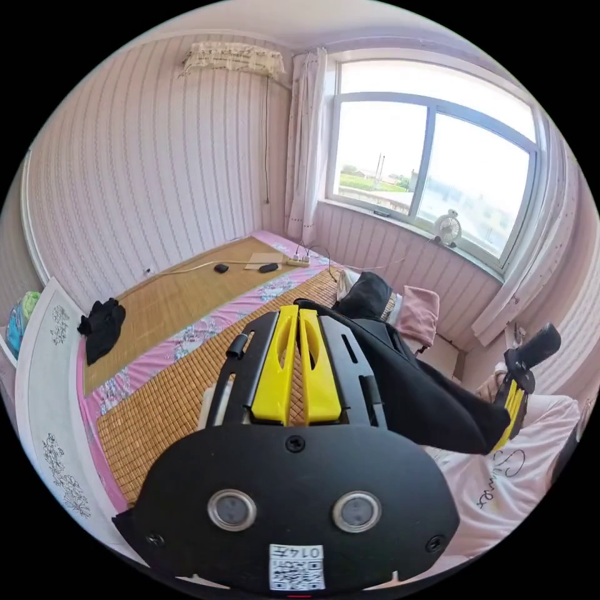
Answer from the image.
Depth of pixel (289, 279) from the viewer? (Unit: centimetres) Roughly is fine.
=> 125 centimetres
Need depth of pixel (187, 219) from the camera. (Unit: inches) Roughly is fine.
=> 52 inches
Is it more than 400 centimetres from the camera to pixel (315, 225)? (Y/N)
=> N
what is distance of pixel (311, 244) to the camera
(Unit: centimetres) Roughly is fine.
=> 212 centimetres
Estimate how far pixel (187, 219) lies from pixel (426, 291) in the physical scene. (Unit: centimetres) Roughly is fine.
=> 199 centimetres
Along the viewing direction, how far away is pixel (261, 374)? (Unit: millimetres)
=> 74 millimetres
